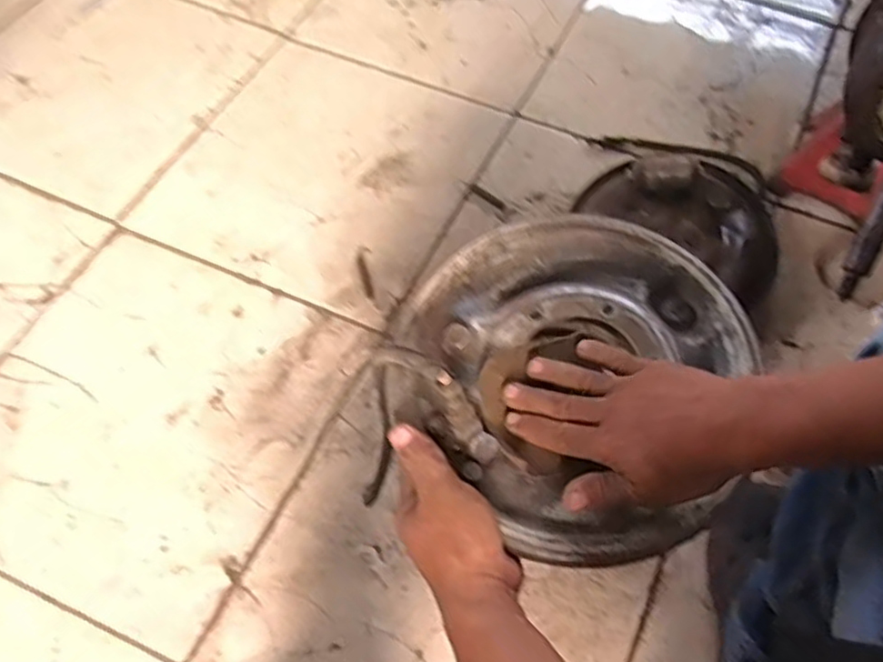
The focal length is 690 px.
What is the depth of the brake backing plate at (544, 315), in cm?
50.8
